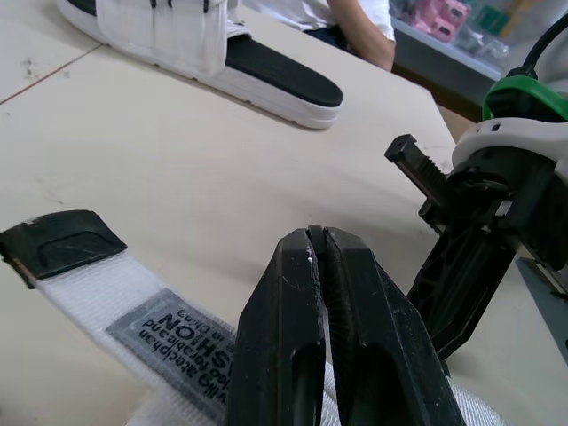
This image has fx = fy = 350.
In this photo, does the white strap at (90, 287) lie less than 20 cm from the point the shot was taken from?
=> yes
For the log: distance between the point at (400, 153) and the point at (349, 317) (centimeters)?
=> 11.4 cm
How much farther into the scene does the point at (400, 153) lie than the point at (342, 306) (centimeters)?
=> 9.2 cm
